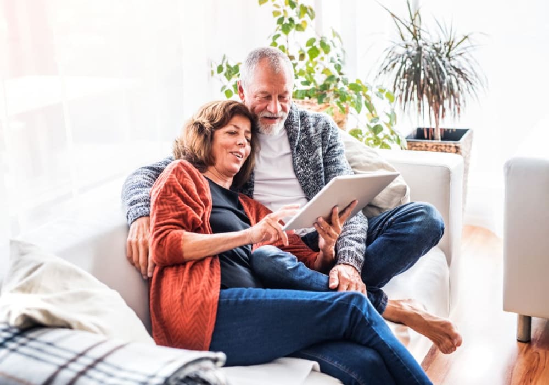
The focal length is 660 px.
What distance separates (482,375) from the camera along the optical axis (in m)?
2.22

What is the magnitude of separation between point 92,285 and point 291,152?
3.31 ft

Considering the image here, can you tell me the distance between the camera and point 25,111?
2104 millimetres

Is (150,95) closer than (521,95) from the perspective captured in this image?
Yes

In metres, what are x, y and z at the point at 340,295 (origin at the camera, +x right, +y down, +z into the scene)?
(0.16, 0.25, 1.62)

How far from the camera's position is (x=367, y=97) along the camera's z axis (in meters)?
3.00

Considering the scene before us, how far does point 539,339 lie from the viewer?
7.97 feet

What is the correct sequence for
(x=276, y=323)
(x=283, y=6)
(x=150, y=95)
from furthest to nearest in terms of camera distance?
(x=283, y=6), (x=150, y=95), (x=276, y=323)

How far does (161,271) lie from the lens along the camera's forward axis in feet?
5.70

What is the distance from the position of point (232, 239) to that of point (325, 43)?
5.09 ft

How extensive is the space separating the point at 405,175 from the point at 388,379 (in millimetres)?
1043

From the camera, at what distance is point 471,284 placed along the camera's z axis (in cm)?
292

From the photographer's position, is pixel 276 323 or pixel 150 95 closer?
pixel 276 323

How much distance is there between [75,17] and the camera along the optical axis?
227 cm

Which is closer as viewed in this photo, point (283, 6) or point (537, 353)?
point (537, 353)

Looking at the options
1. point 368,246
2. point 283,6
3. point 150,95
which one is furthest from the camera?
point 283,6

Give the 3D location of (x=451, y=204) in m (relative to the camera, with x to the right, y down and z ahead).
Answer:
(0.64, 0.05, 2.40)

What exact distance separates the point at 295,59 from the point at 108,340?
2266mm

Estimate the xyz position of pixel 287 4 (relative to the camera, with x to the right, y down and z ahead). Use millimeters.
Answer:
(59, -864, 3029)

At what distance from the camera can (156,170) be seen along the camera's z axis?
6.57 ft

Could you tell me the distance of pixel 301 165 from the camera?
7.37ft

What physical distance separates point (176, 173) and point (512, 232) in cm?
123

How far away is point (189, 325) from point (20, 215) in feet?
2.81
